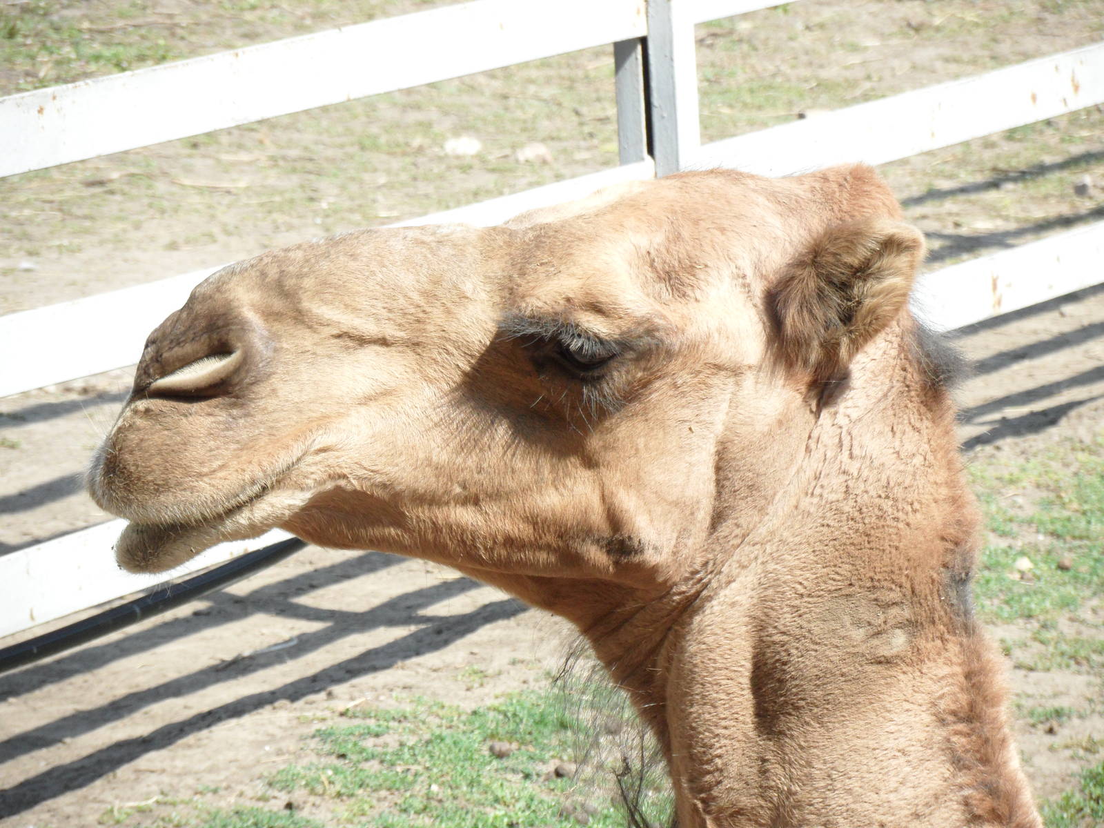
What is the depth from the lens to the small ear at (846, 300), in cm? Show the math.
Opposite edges: (913, 226), (787, 357)
Real span across the line of sight ≈ 12.0 cm
Span in pixels = √((913 − 787)² + (357 − 226)²) = 182 px
Focal length ≈ 8580 px
Distance = focal length × real span ÷ span in pixels = 8580 × 12.0 ÷ 182 = 565.7 cm
